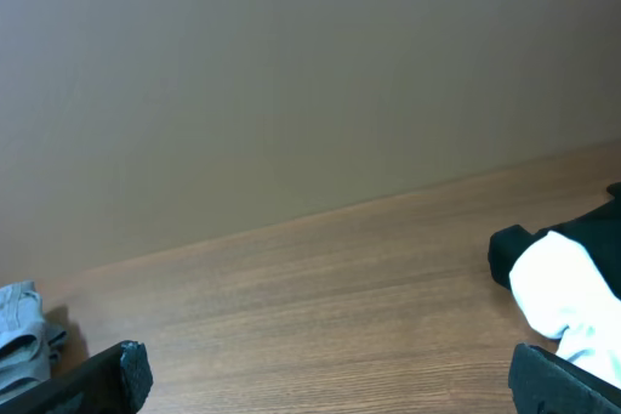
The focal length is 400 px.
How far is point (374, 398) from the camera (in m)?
0.304
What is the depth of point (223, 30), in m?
0.527
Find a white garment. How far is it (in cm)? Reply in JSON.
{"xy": [574, 311], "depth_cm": 28.3}
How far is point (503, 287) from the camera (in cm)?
36.9
